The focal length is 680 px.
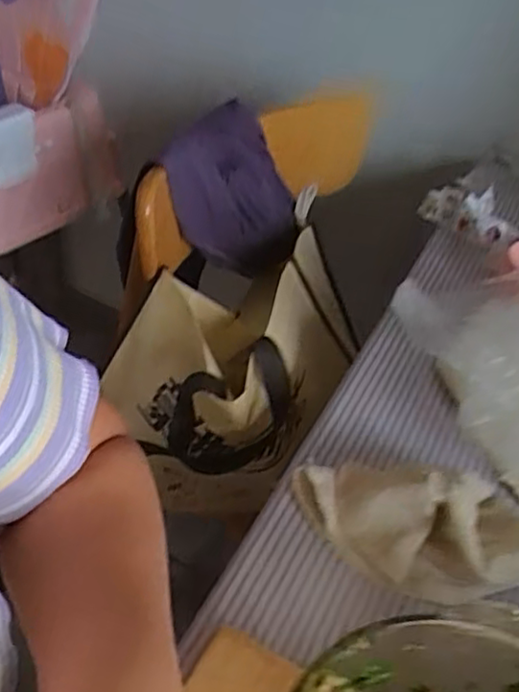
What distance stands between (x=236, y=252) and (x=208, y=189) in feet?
0.284

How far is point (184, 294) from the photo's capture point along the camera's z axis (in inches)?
28.31

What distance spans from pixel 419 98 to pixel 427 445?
18.34 inches

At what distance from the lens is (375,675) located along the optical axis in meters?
0.355

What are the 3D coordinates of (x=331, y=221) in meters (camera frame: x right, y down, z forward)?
(0.130, -0.230, 1.292)

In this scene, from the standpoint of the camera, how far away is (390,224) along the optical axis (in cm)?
122.5

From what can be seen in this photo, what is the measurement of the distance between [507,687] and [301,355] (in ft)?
1.342

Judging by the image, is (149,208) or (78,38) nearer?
(149,208)

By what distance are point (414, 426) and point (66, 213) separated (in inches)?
28.49

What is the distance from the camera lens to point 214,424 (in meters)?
0.633

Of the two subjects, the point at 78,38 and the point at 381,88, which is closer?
the point at 381,88

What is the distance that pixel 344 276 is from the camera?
1.401 m

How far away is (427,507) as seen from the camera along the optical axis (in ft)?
1.530

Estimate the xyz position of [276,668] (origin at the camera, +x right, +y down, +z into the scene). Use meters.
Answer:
(0.010, 0.186, 0.384)

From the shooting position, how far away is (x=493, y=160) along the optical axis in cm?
99.9

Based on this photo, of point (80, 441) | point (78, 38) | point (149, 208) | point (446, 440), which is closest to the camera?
point (80, 441)

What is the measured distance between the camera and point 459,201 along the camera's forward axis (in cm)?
85.2

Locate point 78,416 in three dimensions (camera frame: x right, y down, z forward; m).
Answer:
(-0.083, 0.032, 0.300)

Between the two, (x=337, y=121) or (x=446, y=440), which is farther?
(x=337, y=121)

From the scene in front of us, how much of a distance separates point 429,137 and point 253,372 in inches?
20.05

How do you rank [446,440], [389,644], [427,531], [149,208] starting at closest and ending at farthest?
[389,644] → [427,531] → [446,440] → [149,208]

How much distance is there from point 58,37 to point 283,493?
851 millimetres

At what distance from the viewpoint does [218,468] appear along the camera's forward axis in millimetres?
632
